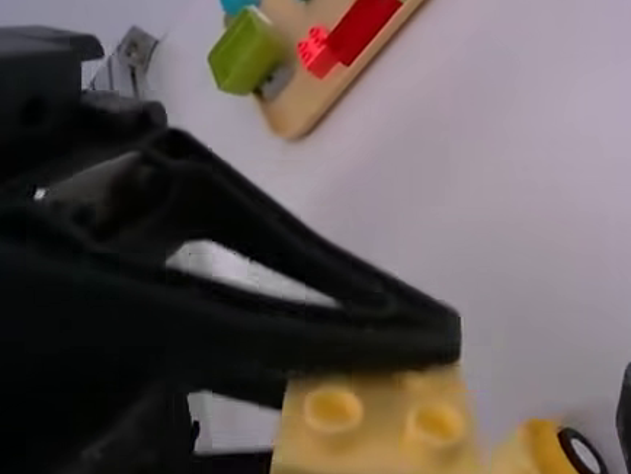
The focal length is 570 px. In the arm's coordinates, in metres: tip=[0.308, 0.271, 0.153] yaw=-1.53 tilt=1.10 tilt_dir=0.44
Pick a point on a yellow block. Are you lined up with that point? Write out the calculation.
Yellow block: pixel (375, 461)
Spot straight below the gripper: (404, 398)
Gap right in the image ≈ 0.005 m (measured parallel to the ground, though from here the point appears left of the landing spot)
Gap up in the image ≈ -0.010 m
Image right, in the arm's axes = (cos(yaw), sin(yaw)) = (cos(-1.53), sin(-1.53)) = (0.041, -0.999)
Image up, in the arm's axes = (-sin(yaw), cos(yaw)) = (0.999, 0.041)
Move = gap right * image right + gap up * image up = 0.005 * (0.041, -0.999) + (-0.010) * (0.999, 0.041) = (-0.010, -0.005) m
Target = tip + move = (0.308, 0.271) + (-0.010, -0.005) = (0.298, 0.266) m
Distance to move = sqrt((-0.010)^2 + (-0.005)^2) = 0.011 m
Lined up (within 0.02 m)? 0.011 < 0.02, so yes
